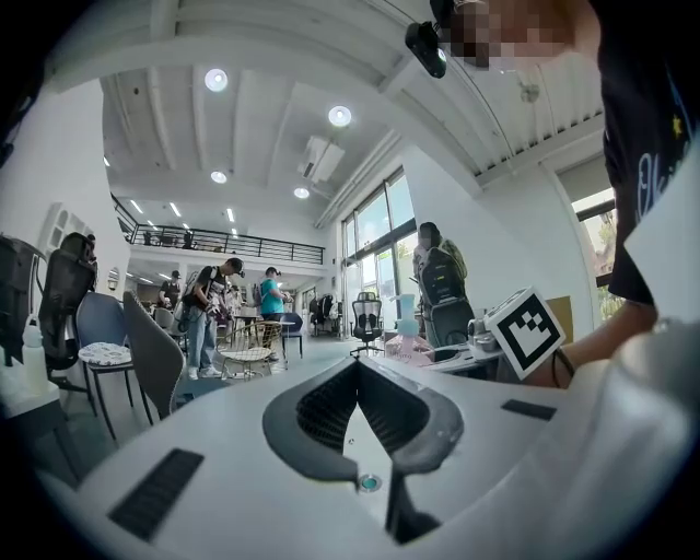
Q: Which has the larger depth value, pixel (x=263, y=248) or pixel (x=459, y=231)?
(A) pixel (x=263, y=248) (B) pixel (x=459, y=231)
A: A
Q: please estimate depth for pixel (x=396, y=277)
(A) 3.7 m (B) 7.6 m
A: A
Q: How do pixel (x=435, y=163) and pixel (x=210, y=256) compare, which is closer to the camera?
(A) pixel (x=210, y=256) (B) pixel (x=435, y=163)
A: B
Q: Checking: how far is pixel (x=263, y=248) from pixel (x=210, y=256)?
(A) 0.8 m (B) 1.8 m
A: B
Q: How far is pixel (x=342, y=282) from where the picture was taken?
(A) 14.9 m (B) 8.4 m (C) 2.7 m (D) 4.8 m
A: D
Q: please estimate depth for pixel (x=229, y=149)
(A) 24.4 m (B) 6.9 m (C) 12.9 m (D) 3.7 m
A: D
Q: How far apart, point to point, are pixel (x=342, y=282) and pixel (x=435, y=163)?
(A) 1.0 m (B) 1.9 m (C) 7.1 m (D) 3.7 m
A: D
